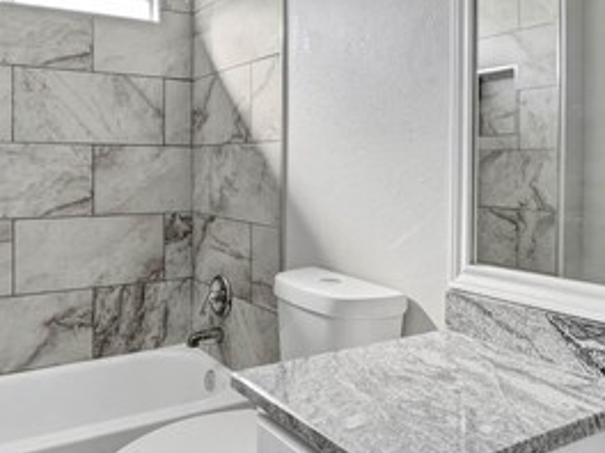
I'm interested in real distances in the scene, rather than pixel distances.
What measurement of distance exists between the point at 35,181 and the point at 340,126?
1450 millimetres

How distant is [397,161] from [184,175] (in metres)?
1.57

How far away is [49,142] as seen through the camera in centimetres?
275

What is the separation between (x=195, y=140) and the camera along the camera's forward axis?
10.1 feet

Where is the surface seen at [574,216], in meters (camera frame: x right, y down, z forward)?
(0.56, -0.03, 1.32)

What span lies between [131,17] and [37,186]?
2.87ft

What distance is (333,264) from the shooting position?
6.82 feet

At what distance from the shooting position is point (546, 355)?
1.34 metres

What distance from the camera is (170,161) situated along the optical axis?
3.06 metres

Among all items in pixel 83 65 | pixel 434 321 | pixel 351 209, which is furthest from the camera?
pixel 83 65

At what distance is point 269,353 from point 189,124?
1.23 metres

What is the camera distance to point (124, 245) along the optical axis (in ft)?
9.76

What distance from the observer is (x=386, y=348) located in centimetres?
144

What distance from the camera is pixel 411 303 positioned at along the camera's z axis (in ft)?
5.75

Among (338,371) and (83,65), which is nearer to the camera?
(338,371)

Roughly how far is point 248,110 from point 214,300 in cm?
80

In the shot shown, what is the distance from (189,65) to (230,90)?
18.2 inches

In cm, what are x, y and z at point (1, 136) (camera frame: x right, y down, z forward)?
(-124, -38, 266)

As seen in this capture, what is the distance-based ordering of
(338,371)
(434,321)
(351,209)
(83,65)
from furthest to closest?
1. (83,65)
2. (351,209)
3. (434,321)
4. (338,371)

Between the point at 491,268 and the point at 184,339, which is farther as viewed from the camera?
the point at 184,339

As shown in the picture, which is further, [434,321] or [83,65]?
[83,65]

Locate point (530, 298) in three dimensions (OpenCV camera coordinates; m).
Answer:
(0.49, 0.15, 1.39)

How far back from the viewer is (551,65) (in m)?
1.34
